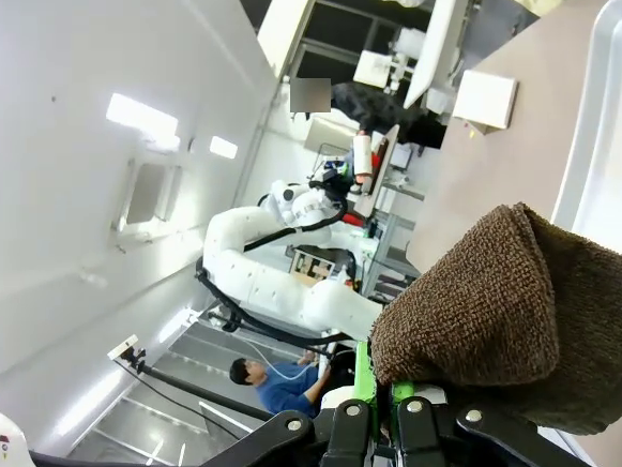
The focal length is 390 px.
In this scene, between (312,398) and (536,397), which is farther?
(312,398)

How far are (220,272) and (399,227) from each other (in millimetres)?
1598

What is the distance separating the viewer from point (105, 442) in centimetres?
256.5

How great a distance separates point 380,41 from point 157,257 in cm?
478.5

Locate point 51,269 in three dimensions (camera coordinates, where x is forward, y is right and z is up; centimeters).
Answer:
(201.2, -157.6, -20.2)

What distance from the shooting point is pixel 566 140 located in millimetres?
438

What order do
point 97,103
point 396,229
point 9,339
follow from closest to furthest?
point 9,339 → point 97,103 → point 396,229

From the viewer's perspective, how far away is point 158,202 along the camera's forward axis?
3332 mm

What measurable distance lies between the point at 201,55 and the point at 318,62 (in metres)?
3.212

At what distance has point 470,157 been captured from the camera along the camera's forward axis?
817mm

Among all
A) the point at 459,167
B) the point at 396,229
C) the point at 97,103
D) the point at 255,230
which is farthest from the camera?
the point at 396,229

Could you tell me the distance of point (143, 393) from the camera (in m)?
3.379

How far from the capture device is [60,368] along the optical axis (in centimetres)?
226.5

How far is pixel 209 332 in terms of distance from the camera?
16.716 feet

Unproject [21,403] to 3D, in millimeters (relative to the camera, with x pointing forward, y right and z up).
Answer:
(1825, -1839, -1056)

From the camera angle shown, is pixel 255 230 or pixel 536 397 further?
pixel 255 230

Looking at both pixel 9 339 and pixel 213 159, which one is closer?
pixel 9 339

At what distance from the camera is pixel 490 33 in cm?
312.4

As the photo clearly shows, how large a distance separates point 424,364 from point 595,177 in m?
0.393

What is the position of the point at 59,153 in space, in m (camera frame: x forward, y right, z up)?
(1.820, -1.383, 0.455)

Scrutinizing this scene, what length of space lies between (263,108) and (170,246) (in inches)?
108.96

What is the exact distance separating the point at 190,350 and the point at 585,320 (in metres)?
4.852

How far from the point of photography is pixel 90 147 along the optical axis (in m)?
2.093
